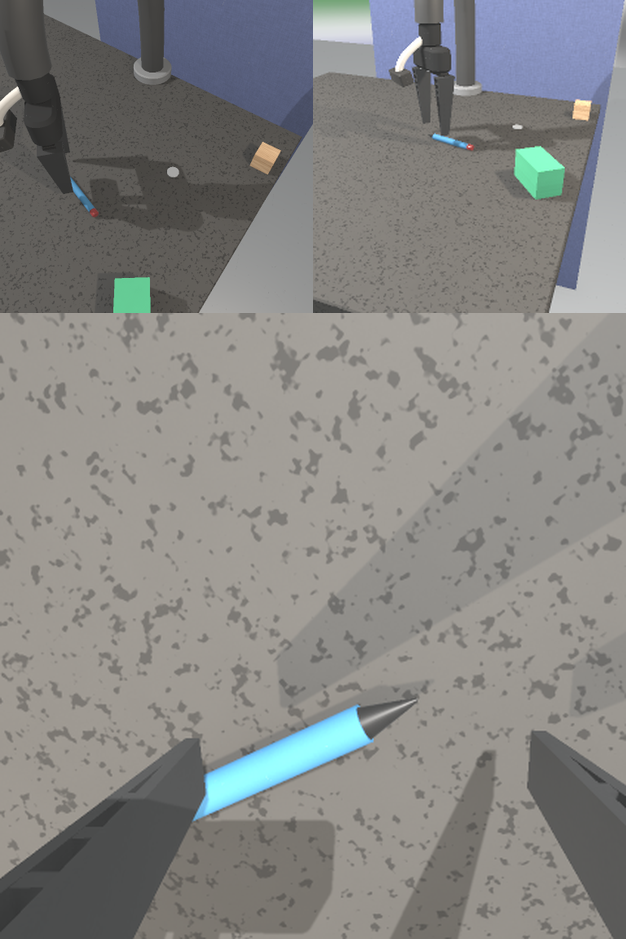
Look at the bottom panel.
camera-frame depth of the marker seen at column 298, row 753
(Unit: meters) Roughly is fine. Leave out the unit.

0.13

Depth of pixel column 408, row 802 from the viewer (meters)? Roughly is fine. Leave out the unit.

0.14

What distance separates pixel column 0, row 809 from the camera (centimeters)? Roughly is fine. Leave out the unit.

16

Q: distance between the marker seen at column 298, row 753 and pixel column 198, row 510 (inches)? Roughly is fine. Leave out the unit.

3

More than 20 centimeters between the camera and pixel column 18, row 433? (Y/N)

N

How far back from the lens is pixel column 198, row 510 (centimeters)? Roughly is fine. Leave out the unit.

13

